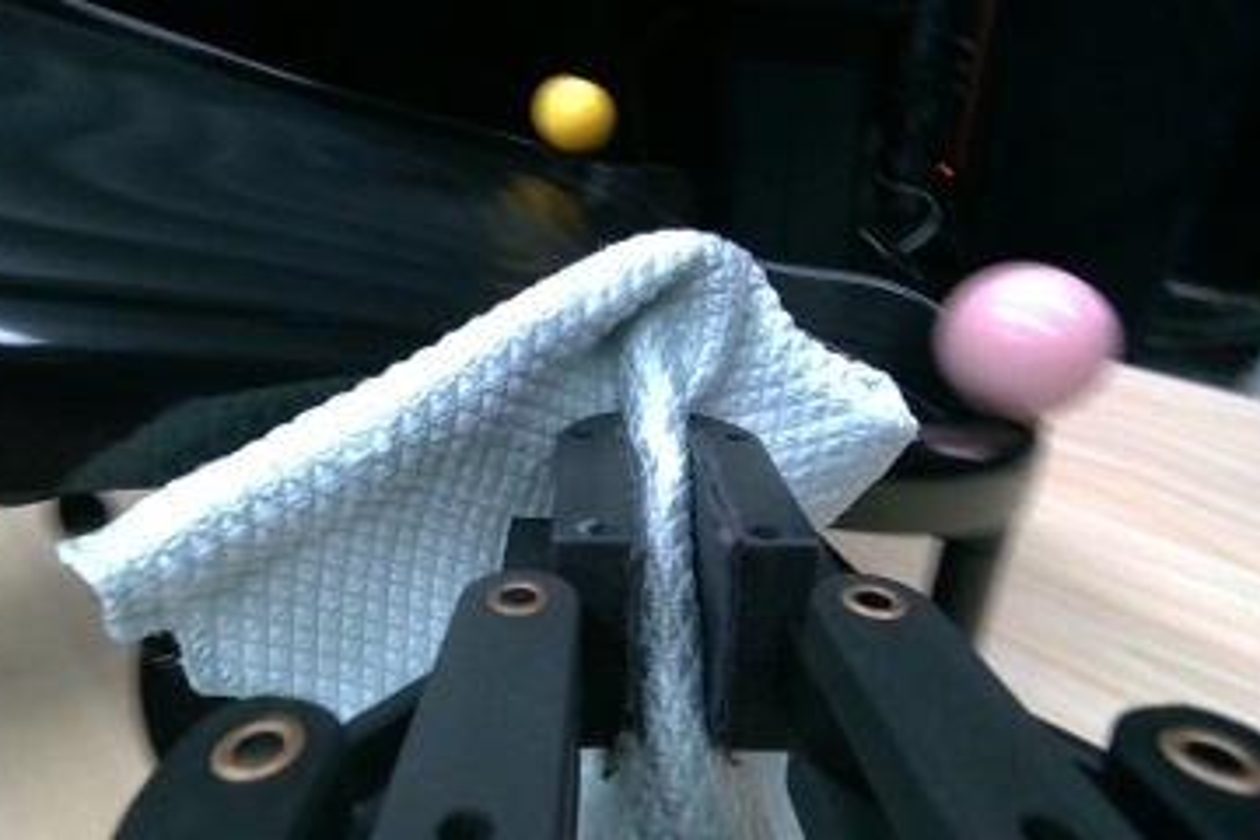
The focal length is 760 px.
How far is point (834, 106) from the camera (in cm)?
116.2
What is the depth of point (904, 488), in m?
0.167
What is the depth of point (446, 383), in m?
0.092
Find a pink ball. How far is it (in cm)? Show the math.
Position in the image: (1023, 334)
Edges: (965, 398), (1081, 281)
Size in pixels = sqrt((1081 - 965)^2 + (398 - 281)^2) = 165 px
Real size ≈ 3.8 cm
Depth = focal length * real size / size in pixels = 760 * 3.8 / 165 = 17.5 cm
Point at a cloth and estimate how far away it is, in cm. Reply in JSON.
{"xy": [414, 509], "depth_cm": 9.8}
